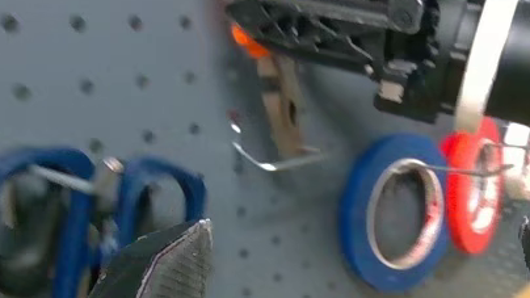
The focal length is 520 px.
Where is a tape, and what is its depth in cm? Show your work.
Location: (400, 154)
Opposite edges: (392, 135), (392, 290)
Apparent size = 290 - 135 = 155 px
Real size ≈ 11.8 cm
Distance = focal length · real size / apparent size = 520 · 11.8 / 155 = 39.6 cm
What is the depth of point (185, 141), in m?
0.253
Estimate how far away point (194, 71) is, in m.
0.248
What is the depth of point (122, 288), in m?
0.072
